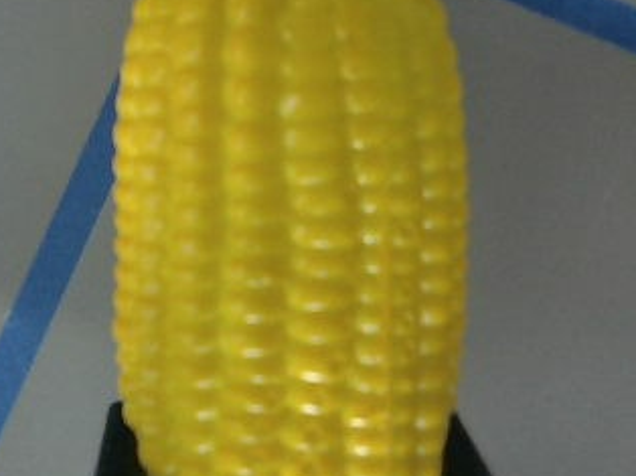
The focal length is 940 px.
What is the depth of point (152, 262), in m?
0.135
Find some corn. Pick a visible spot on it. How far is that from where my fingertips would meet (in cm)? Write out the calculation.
Where the fingertips would meet: at (276, 455), depth ≈ 16.0 cm
Corn: at (290, 130), depth ≈ 12.9 cm
Forward = object depth - fingertip depth = 12.9 - 16.0 = -3.1 cm
Right of the fingertips ≈ 0.0 cm
Down from the fingertips ≈ -5.6 cm
Distance = sqrt(forward^2 + right^2 + down^2) = sqrt((-3.1)^2 + 0.0^2 + (-5.6)^2) = 6.4 cm
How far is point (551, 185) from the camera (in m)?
0.207
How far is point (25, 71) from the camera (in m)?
0.218
